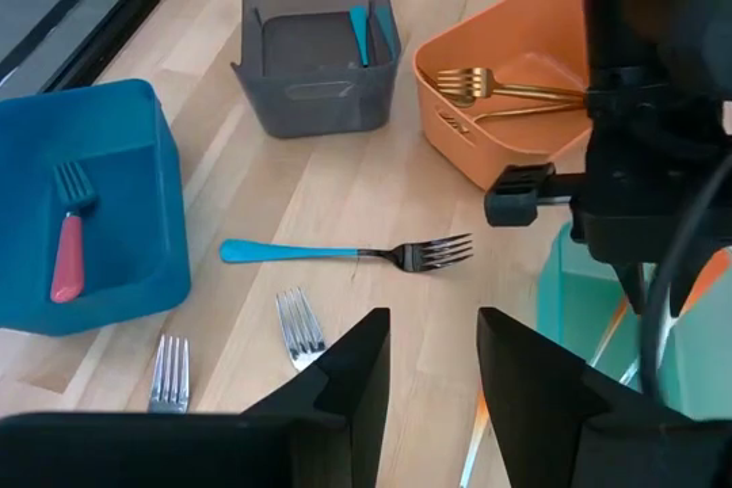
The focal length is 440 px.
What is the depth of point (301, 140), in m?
0.414
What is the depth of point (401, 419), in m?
0.307
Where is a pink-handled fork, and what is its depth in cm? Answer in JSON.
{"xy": [68, 244], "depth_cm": 29.9}
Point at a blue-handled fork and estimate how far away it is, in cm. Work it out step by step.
Pixel: (347, 254)
Edges: (220, 257), (470, 252)
Span in the image = √((470 − 220)² + (257 − 252)²) = 250 px
True span ≈ 20.5 cm
Depth = focal length × true span / span in the image = 440 × 20.5 / 250 = 36.1 cm
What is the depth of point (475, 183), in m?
0.388
